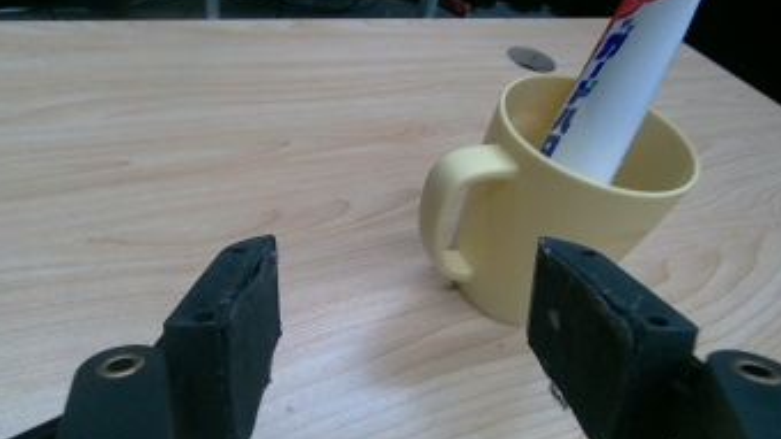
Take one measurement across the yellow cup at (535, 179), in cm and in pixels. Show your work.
Real span ≈ 8.0 cm
Opposite edges: (488, 134), (620, 259)
Span in the image = √((620 - 488)² + (259 - 134)²) = 182 px
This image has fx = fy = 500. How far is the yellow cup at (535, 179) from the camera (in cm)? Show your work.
Distance = focal length × real span / span in the image = 500 × 8.0 / 182 = 22.0 cm
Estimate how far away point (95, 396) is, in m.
0.060
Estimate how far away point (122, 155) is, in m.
0.295
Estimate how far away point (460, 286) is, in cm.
26.5
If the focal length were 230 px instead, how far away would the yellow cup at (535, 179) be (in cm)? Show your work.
Distance = focal length × real span / span in the image = 230 × 8.0 / 182 = 10.1 cm
